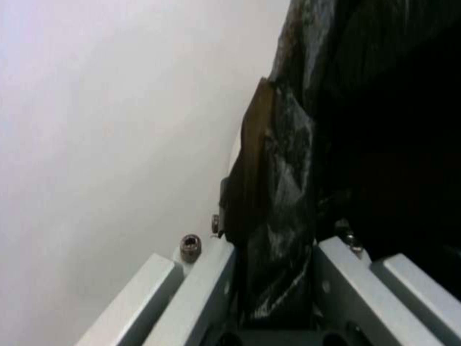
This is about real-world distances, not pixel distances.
> how far apart the spot at pixel (149,88) and the spot at pixel (177,169)
6.5 cm
> So how far is the spot at pixel (279,262) from the spot at pixel (102,146)?
18.8 cm
> what is distance of the spot at pixel (92,17) to the camera
22.7 cm
> What is the distance between the camera and the spot at pixel (279,262)?
10.1 cm
> Estimate the distance between the camera and the spot at pixel (356,286).
8.6 cm
